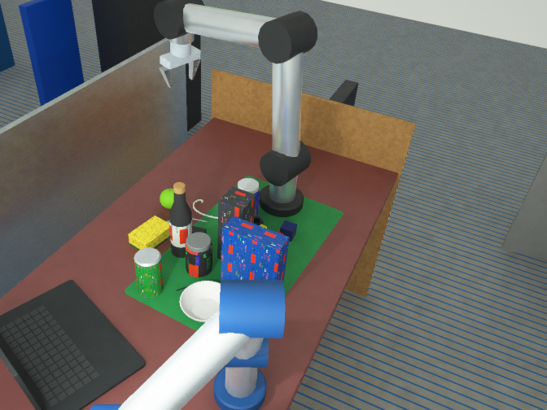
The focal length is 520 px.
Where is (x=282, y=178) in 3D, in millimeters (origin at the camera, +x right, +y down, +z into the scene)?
(27, -78, 1533)

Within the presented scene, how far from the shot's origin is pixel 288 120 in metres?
1.454

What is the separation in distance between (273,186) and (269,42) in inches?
17.74

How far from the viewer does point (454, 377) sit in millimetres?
1999

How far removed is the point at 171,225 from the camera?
139.1cm

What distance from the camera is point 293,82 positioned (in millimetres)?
1393

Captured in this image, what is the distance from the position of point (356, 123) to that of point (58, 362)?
1.215 m

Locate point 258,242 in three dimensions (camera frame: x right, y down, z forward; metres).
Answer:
(-0.035, 0.089, 1.216)

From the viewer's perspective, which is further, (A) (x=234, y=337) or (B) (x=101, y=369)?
(B) (x=101, y=369)

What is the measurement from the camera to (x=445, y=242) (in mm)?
2611

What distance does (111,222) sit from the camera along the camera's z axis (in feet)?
5.069

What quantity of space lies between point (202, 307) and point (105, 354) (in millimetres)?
257

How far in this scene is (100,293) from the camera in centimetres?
133.0

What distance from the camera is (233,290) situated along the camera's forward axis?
2.480 feet

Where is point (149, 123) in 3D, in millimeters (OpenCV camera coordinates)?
(-461, -304, 1920)

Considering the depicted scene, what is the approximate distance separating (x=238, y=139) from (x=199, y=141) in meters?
0.145

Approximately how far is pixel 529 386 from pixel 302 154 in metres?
1.304

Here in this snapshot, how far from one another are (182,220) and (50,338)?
0.423 metres

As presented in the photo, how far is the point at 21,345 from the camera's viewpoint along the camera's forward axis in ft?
3.860
